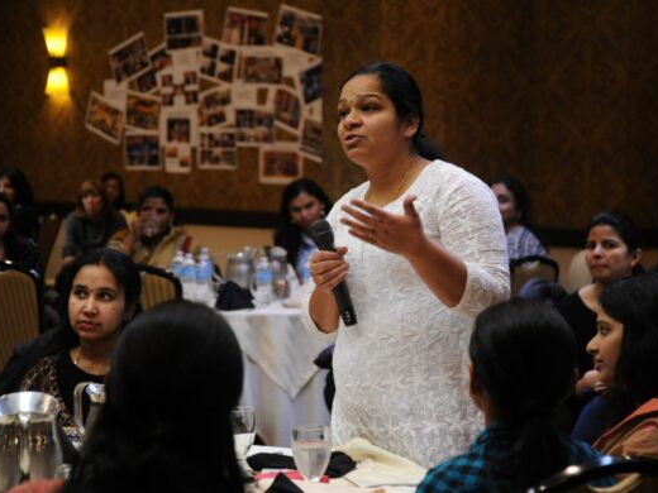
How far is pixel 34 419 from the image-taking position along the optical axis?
82.1 inches

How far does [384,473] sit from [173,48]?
7863 mm

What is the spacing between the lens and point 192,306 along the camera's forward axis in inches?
66.1

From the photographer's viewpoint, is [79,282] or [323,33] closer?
[79,282]

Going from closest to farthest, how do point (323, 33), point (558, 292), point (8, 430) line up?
point (8, 430) → point (558, 292) → point (323, 33)

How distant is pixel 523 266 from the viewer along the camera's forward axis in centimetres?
621

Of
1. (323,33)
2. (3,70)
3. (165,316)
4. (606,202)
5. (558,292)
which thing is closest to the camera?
(165,316)

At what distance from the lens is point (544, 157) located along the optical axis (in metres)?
7.42

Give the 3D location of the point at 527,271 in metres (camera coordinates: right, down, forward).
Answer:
(1.05, 0.13, 6.14)

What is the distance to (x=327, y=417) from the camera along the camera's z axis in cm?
550

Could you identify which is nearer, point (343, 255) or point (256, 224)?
point (343, 255)

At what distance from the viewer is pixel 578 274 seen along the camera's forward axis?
6.19 metres

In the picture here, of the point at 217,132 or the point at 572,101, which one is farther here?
the point at 217,132

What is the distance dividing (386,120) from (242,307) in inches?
120

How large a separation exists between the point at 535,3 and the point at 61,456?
589 cm

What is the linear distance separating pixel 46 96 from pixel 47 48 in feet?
1.54

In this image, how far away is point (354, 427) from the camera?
9.18 ft

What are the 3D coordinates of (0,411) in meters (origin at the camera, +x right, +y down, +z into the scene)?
(-0.62, 0.31, 2.19)

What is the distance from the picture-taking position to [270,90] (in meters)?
9.23

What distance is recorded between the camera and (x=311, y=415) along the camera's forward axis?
5.50 m

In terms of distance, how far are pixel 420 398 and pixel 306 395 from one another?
282 centimetres

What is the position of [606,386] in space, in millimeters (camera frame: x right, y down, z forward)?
(629, 317, 2631)

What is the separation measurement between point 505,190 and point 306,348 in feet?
6.60
